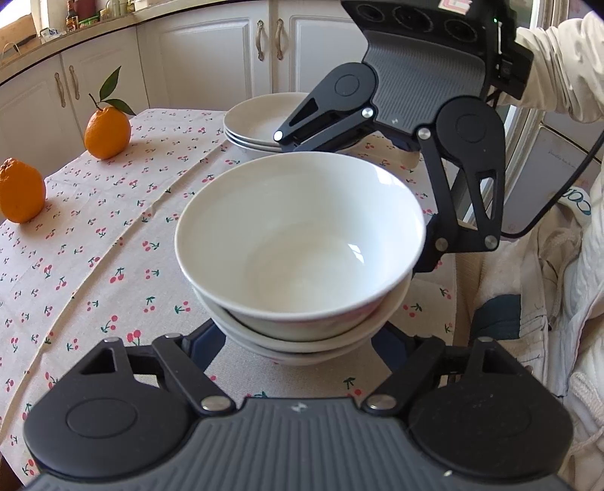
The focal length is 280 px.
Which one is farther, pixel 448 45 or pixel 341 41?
pixel 341 41

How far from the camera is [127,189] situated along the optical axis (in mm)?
289

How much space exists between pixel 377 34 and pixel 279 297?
0.170 m

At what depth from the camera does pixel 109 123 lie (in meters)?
0.310

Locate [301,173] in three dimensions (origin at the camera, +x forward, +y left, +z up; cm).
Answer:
(15.7, -0.1, 4.6)

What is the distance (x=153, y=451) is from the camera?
40mm

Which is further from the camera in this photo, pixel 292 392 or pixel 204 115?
pixel 204 115

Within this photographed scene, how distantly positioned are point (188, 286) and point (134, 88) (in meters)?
1.185

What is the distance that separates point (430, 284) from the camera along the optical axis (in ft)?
0.672

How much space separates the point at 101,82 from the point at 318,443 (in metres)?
1.238

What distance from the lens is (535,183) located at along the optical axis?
1.683ft

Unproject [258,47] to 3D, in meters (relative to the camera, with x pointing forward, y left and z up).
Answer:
(0.700, 0.128, 0.647)

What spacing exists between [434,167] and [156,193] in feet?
0.902

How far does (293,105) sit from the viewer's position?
38.4cm

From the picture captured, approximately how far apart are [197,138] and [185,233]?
0.320 meters

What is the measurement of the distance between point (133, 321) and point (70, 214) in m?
0.204

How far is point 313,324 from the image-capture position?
0.089m

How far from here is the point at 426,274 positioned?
21.1cm

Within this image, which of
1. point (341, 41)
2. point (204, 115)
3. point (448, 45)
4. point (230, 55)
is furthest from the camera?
point (230, 55)

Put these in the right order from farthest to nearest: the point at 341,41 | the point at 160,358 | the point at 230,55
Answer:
the point at 230,55 > the point at 341,41 > the point at 160,358

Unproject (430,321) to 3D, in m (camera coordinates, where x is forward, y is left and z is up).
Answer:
(0.184, -0.094, -0.049)

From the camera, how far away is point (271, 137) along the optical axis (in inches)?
13.99

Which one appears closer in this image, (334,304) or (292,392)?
(334,304)
